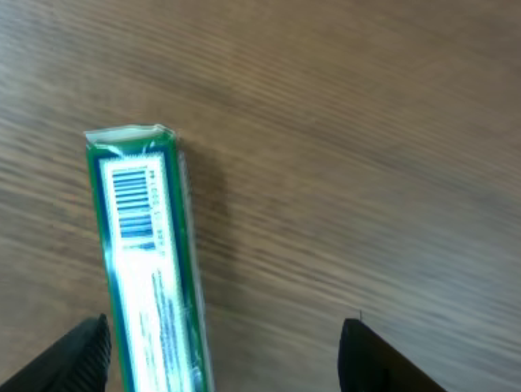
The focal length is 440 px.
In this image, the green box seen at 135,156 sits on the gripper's left.
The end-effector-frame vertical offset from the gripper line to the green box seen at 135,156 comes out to 2.7 cm up.
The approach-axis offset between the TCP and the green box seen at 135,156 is 3.8 cm.
